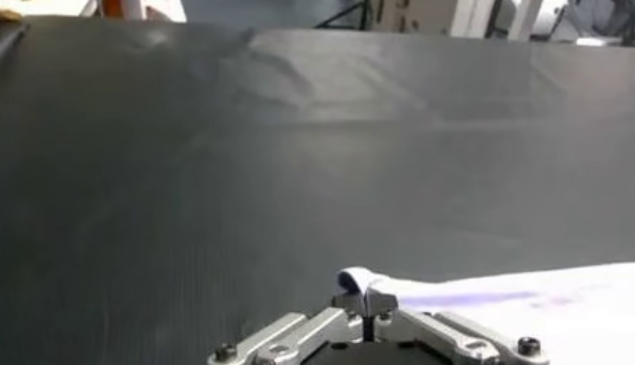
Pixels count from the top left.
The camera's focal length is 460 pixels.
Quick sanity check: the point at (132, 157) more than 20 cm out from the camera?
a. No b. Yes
b. Yes
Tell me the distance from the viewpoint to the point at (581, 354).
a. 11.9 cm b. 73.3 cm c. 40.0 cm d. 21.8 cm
d. 21.8 cm
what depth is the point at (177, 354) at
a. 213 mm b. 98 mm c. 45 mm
a. 213 mm
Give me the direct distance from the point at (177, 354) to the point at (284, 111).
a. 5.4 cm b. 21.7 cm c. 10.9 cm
b. 21.7 cm
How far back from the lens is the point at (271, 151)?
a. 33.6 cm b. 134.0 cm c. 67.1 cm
a. 33.6 cm
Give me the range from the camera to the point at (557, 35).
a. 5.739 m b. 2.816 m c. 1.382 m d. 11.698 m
b. 2.816 m
